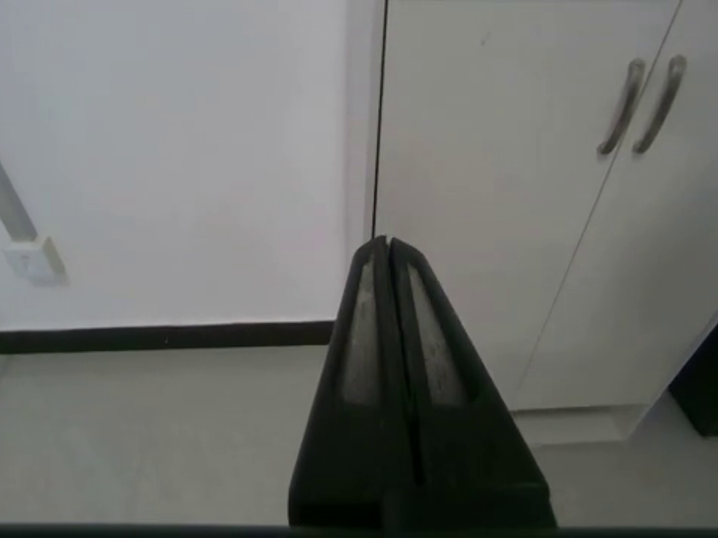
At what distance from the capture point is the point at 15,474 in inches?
34.52

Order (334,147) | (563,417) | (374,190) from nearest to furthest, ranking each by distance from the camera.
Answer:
(374,190)
(334,147)
(563,417)

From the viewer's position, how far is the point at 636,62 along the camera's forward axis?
18.54 inches

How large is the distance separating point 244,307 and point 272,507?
400mm

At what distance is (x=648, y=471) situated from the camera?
0.964 metres

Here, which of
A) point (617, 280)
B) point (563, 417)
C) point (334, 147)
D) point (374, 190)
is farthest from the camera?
point (563, 417)

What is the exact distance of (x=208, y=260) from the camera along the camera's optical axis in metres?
0.947

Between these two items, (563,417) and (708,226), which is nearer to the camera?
(708,226)

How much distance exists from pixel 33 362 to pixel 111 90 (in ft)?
2.167

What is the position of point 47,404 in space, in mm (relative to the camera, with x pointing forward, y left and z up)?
(975, 646, -280)

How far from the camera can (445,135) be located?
0.499 m

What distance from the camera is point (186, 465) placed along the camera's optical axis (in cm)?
90.8

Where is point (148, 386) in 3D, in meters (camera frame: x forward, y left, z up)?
(1.017, 0.449, -0.251)

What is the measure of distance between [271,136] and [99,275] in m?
0.462

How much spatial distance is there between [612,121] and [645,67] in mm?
56

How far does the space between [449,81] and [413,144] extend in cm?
6.9

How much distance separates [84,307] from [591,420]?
1085mm

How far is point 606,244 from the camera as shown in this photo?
2.053ft

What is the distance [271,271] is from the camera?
0.978 m

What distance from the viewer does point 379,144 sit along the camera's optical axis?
1.628ft

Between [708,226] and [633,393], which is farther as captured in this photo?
[633,393]

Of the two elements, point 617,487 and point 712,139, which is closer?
point 712,139

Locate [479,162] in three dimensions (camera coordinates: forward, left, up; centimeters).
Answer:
(52.5, -12.8, 11.4)
